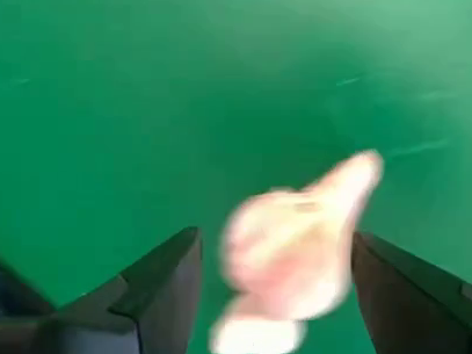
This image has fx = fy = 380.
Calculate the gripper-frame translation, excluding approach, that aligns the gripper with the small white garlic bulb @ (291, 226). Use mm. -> Right 4 millimetres and up 3 millimetres
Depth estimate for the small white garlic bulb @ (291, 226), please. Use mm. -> 112 millimetres
